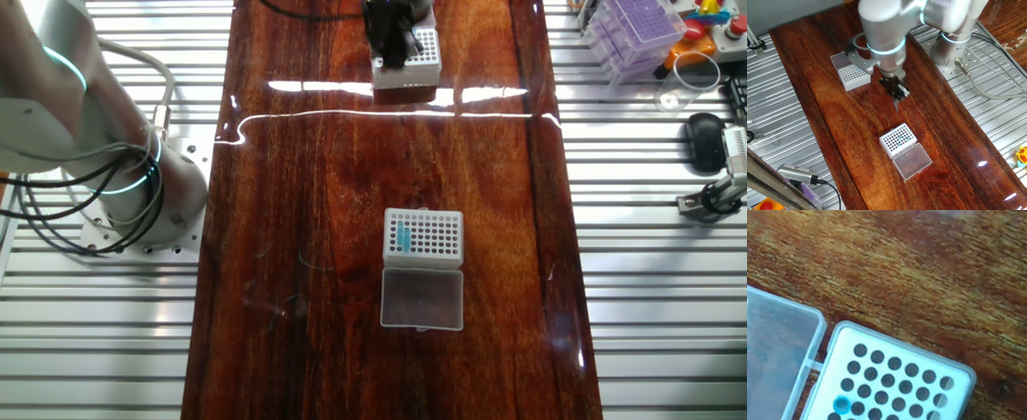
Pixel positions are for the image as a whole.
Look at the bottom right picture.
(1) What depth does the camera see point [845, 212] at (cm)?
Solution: Approximately 34.5 cm
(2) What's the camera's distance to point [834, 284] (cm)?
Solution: Approximately 34.2 cm
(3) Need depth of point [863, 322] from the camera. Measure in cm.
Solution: Approximately 34.2 cm
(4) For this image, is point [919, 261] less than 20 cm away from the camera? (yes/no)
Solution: No
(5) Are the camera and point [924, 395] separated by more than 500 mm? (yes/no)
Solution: No
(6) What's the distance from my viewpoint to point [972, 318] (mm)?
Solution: Approximately 352 mm
